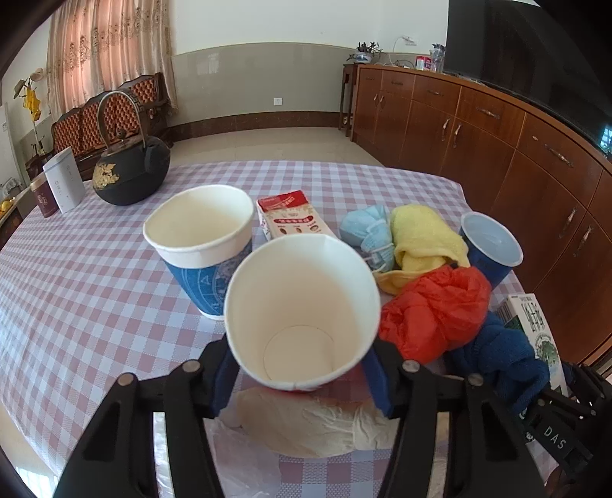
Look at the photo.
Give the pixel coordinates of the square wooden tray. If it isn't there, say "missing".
missing

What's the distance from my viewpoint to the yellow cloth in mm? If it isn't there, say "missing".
171 millimetres

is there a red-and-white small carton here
yes

